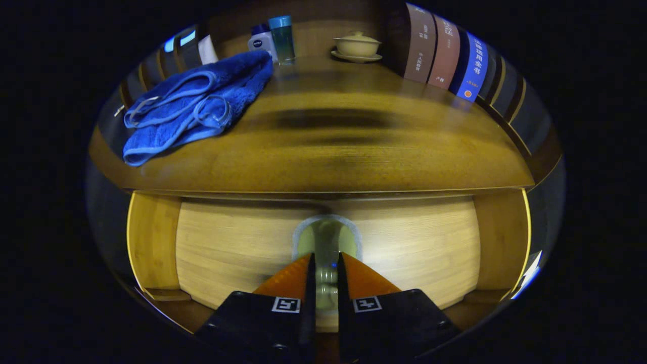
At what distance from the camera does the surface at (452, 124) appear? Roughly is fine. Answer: 10 cm
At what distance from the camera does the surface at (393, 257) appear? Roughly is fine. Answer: 16 cm
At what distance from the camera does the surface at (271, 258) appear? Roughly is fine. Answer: 17 cm
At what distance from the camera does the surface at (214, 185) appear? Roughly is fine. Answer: 8 cm
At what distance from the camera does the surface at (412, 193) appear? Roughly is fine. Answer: 8 cm
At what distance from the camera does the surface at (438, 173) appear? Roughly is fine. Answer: 8 cm
